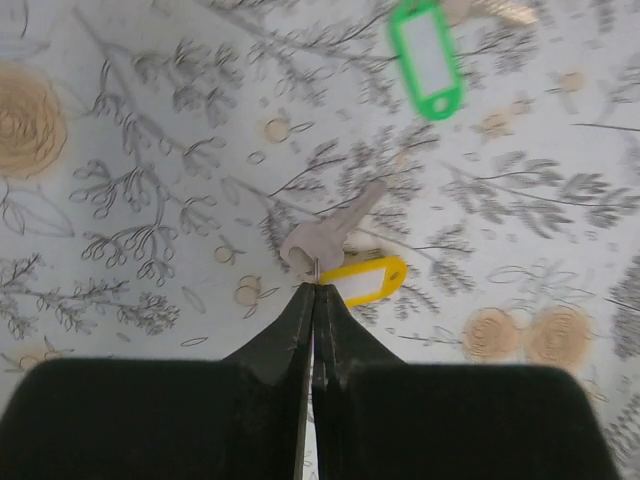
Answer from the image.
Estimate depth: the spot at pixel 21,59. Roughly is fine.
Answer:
0.13 m
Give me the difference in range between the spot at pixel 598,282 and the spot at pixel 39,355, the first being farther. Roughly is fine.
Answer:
0.04 m
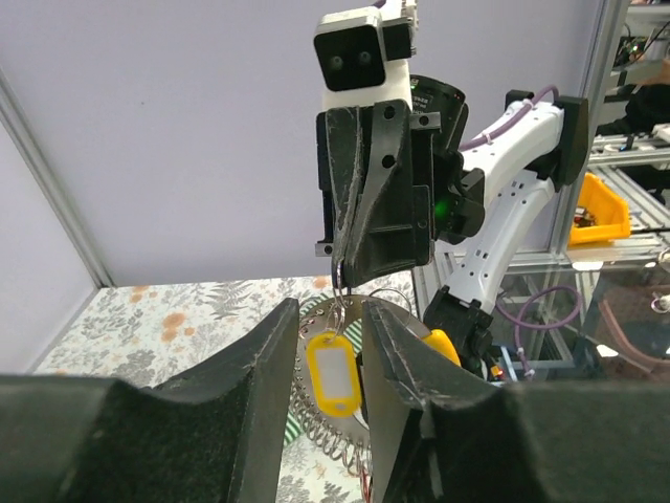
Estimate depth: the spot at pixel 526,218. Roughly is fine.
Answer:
0.53 m
